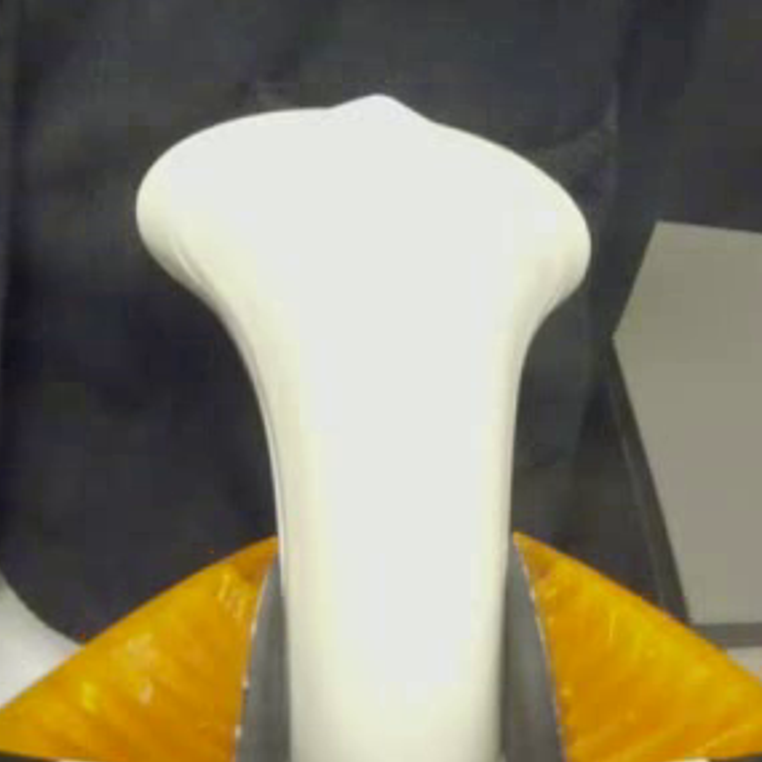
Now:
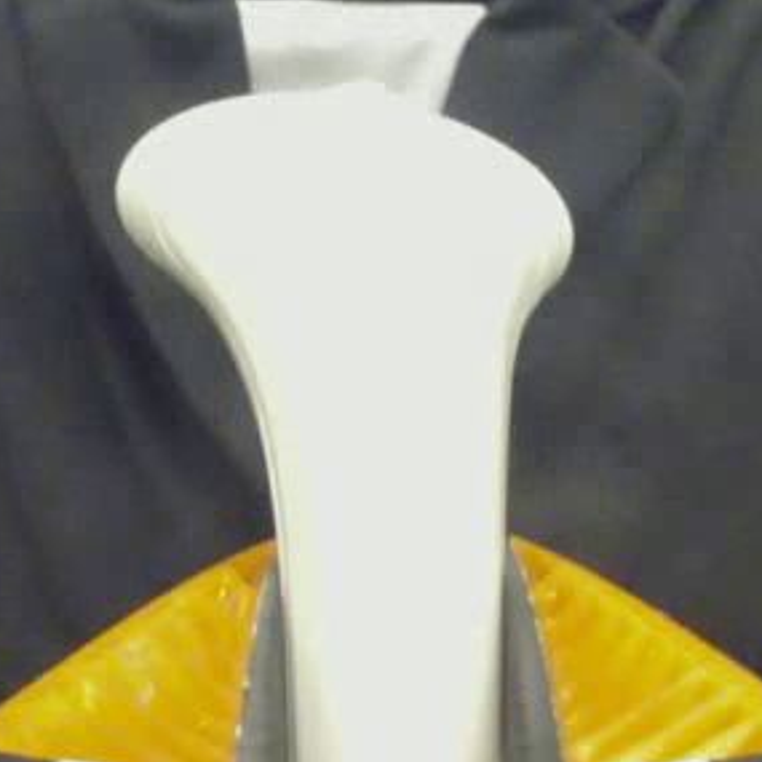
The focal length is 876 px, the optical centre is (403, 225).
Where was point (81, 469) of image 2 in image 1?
out of view
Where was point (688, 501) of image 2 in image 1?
out of view
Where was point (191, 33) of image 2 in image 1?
out of view
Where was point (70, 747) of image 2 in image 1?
on the gripper
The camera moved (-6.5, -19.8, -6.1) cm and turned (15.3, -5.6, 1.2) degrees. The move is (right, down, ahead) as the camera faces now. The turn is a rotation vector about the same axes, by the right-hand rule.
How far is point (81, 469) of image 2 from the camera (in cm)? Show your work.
In image 1: out of view, so can't triangulate
Estimated depth ~ 29.1 cm
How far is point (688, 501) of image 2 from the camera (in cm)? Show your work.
In image 1: out of view, so can't triangulate
Estimated depth ~ 28.7 cm
